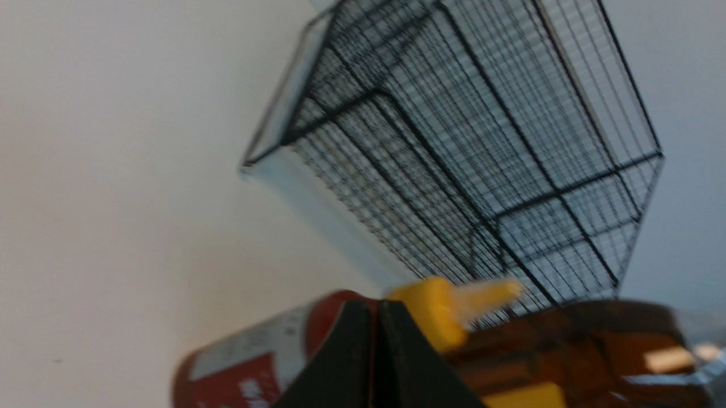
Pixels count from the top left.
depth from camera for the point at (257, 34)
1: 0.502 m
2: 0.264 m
1: 0.502 m

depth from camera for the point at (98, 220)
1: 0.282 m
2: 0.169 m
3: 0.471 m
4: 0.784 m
1: 0.282 m

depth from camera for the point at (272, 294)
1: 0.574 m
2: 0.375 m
2: 0.375 m

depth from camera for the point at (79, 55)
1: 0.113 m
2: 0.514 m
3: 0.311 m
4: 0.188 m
3: 0.311 m

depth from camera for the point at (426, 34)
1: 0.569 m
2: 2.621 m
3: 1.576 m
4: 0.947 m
1: 0.569 m

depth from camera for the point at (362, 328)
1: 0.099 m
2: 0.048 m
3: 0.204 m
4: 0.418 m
1: 0.099 m

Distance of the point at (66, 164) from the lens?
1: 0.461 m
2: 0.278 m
2: 0.278 m

